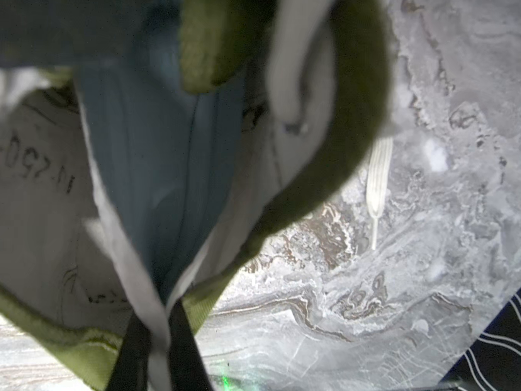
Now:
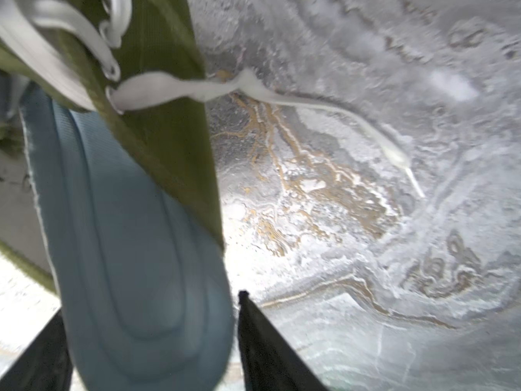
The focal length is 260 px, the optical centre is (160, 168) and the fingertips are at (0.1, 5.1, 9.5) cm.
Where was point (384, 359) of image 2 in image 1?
[295, 361]
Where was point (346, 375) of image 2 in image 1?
[263, 372]
